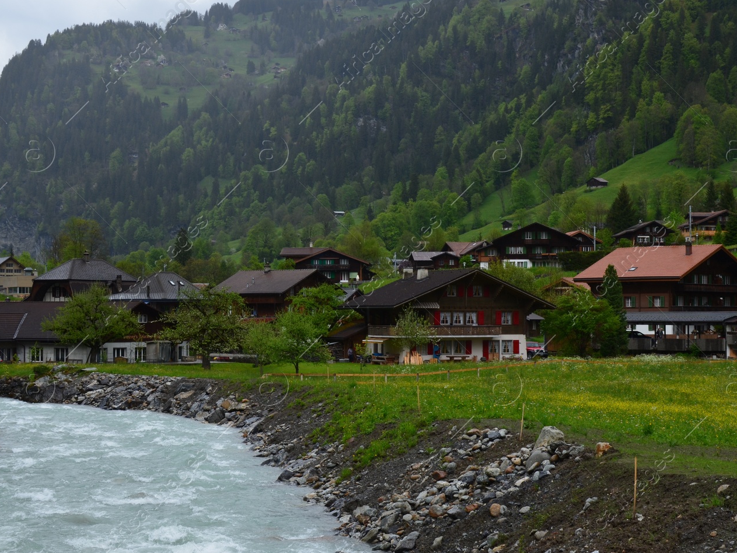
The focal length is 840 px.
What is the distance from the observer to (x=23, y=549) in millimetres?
20863

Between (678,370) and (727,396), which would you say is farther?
(678,370)

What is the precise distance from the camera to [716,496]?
1576cm

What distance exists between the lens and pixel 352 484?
2595 centimetres

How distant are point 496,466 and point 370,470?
19.1 feet

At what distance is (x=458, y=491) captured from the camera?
2124 centimetres

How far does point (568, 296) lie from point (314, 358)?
2125 centimetres

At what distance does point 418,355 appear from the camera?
6424 centimetres

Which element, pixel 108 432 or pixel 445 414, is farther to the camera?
pixel 108 432

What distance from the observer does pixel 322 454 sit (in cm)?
3113

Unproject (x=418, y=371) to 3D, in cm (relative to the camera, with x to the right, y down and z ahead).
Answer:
(303, 576, 5112)

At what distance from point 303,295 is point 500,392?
148 ft

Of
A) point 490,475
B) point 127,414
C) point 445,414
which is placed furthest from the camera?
point 127,414

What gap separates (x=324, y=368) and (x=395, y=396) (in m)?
23.6

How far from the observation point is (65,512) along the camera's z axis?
2464cm

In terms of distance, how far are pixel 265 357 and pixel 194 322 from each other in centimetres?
988

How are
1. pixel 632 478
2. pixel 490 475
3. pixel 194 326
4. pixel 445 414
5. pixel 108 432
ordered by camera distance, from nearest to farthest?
pixel 632 478, pixel 490 475, pixel 445 414, pixel 108 432, pixel 194 326

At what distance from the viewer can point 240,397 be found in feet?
157

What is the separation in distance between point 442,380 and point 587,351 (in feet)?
87.8

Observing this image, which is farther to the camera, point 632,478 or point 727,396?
point 727,396

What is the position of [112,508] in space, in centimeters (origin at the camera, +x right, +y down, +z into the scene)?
(-756, 686, 2502)

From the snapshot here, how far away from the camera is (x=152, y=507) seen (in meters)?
25.1

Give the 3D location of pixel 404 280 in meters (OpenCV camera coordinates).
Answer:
(3.45, 0.39, 79.70)
